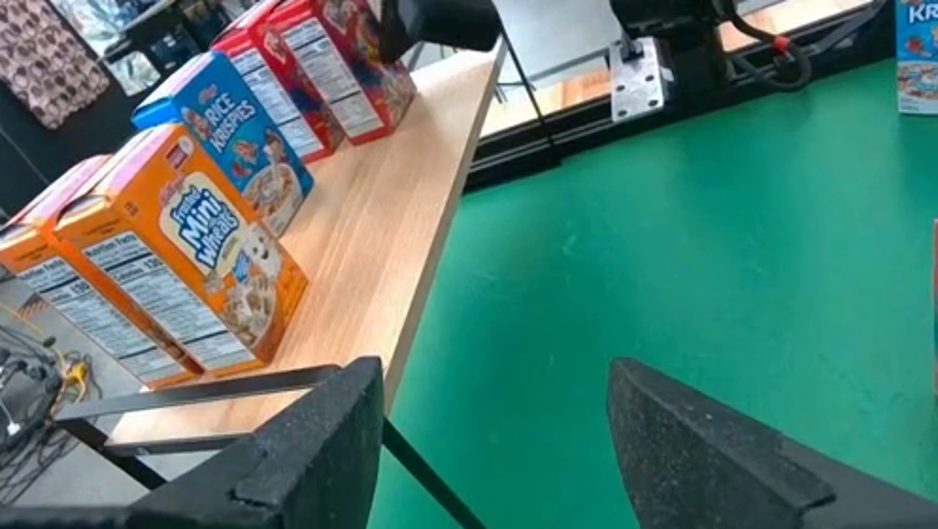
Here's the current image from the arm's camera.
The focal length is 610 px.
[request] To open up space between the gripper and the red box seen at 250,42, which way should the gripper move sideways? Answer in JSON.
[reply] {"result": "right"}
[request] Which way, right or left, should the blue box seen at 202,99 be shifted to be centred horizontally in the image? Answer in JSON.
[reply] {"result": "right"}
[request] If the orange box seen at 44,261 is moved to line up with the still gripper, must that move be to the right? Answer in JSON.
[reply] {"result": true}
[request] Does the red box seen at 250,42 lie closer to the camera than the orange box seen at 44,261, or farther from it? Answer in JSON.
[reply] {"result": "farther"}
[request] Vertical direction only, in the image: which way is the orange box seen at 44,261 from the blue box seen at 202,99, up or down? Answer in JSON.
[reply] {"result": "down"}
